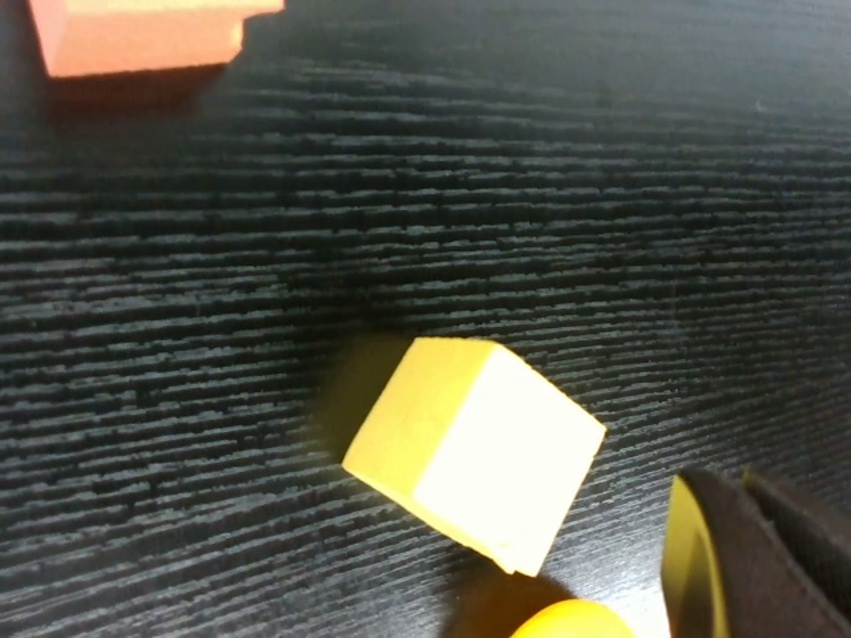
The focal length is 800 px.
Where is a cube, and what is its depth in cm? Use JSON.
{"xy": [468, 439], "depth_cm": 16.0}
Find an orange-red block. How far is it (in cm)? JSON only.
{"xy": [87, 36], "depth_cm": 13.9}
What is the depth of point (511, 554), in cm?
16.5
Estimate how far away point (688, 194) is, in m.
0.245
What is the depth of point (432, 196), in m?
0.203
